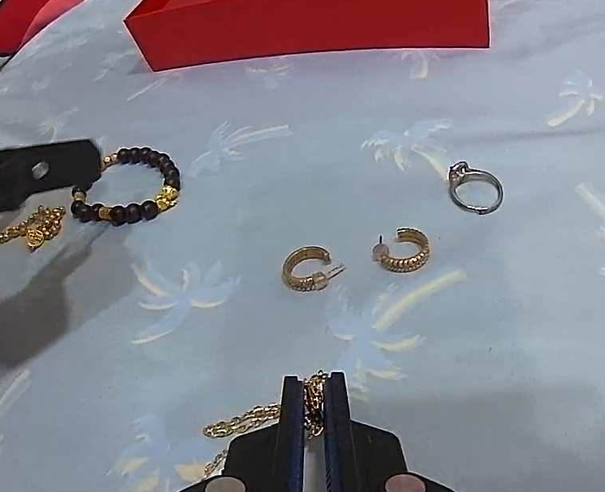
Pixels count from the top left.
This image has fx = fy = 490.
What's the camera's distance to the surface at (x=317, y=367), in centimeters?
15 centimeters
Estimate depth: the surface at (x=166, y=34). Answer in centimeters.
31 centimeters
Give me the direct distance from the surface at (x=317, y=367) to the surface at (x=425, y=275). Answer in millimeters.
47 millimeters
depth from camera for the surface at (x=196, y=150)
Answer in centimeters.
25 centimeters
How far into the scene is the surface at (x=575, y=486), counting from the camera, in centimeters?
10 centimeters
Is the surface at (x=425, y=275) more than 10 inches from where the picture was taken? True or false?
False
